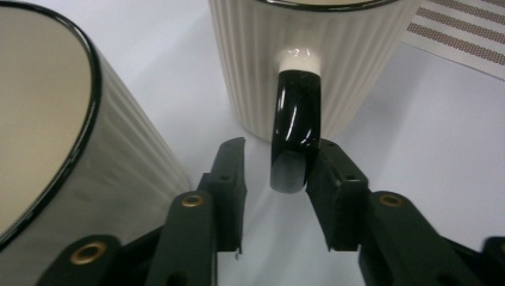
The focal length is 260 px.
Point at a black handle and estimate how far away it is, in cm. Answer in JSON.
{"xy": [297, 124], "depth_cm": 7.3}
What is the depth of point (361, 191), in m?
0.07
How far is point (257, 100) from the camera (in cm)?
11.1
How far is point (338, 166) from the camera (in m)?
0.08
